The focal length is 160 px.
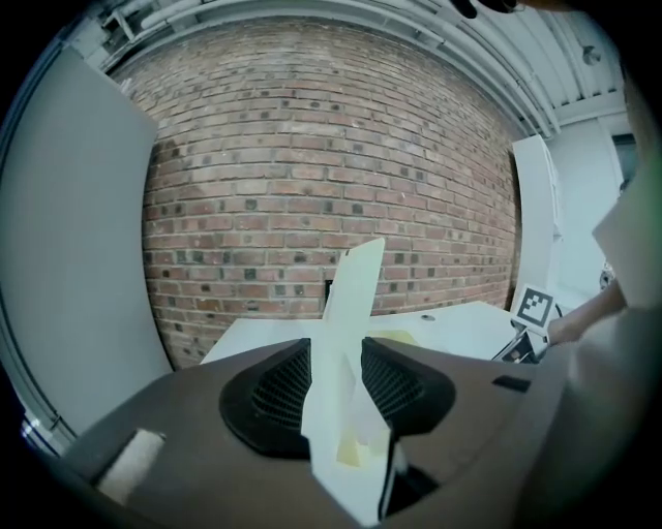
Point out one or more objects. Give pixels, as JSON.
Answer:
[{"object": "cover", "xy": [351, 311]}]

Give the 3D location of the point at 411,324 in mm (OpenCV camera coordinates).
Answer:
(284, 231, 519)

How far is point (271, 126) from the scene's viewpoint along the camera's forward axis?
43.6 cm

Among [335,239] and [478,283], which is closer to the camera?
[335,239]

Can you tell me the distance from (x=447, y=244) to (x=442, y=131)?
58.3 cm

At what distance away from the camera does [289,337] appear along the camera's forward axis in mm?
439

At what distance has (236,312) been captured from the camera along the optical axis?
1.664ft

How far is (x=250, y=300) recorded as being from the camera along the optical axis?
51.2 cm

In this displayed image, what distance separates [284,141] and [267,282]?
1.651 ft

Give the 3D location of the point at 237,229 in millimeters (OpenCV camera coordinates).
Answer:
(-323, -109, 472)

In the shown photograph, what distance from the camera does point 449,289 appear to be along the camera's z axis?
672 millimetres

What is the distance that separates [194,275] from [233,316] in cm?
20.9

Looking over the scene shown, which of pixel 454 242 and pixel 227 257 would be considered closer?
pixel 227 257

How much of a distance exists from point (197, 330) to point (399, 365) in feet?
2.47

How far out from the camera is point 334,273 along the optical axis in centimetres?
55.3

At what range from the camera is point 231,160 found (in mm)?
431

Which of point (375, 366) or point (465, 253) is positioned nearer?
point (375, 366)

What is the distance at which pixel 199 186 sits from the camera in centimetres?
42.1
